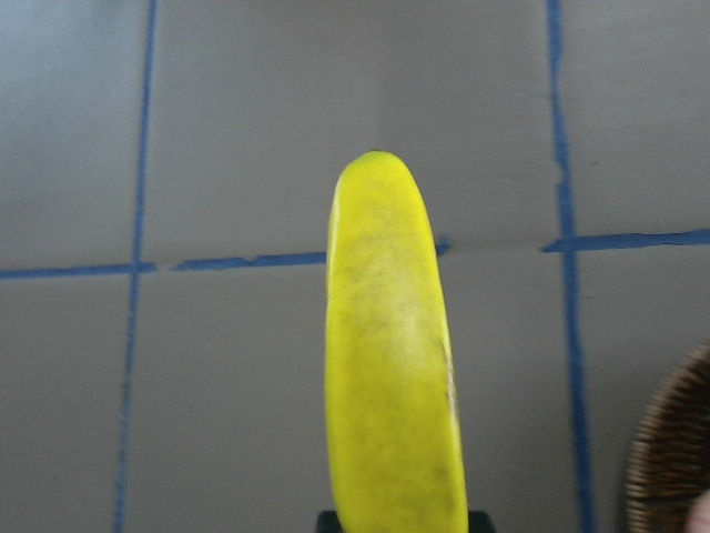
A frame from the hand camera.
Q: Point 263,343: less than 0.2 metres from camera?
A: No.
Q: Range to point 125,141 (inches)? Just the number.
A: 21
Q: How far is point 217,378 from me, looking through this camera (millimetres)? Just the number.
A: 454
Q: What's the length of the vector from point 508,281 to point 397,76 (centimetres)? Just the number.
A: 20
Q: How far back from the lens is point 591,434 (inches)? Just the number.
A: 13
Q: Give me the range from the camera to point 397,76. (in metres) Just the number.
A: 0.44
